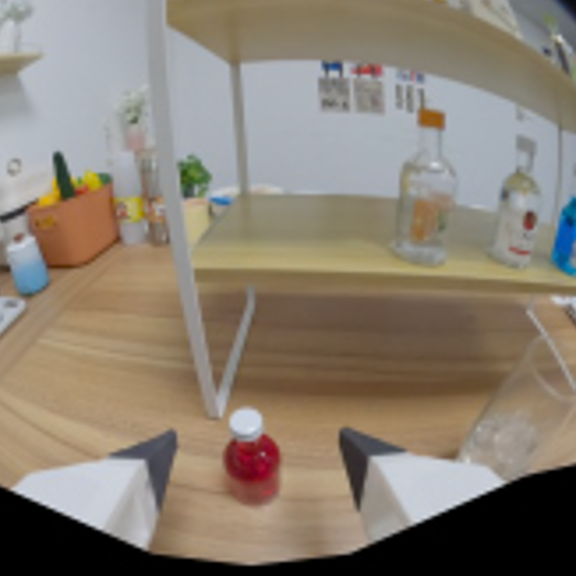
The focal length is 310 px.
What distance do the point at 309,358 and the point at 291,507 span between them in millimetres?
173

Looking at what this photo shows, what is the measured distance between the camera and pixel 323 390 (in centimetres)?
29.9

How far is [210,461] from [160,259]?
17.51 inches

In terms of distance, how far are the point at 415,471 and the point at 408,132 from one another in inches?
80.31

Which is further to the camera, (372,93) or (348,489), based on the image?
(372,93)

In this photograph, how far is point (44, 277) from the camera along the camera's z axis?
463 mm

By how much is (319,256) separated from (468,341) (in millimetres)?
289

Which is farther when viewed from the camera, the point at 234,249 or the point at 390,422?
the point at 390,422

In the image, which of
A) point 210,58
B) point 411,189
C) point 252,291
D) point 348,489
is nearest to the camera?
point 411,189

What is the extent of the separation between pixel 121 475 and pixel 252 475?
0.109 metres

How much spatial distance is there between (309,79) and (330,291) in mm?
1677

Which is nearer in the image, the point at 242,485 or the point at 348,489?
the point at 242,485

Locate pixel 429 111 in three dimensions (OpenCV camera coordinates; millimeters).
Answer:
(89, -105, 149)

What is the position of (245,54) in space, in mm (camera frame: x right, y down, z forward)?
(-33, -224, 231)

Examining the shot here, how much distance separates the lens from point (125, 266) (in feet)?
1.798

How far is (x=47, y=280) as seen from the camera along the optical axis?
0.474m

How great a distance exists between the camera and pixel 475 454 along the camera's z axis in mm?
164

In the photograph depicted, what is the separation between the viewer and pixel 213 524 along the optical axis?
17.3cm

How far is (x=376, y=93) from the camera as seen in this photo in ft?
5.156

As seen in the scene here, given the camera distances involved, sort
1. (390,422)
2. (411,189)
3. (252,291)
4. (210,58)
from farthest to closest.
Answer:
(210,58) > (252,291) > (390,422) > (411,189)

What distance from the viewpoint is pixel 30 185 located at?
1.629 feet

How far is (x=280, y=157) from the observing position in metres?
1.824

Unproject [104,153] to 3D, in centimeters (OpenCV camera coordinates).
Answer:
(-76.2, -58.0, 105.0)
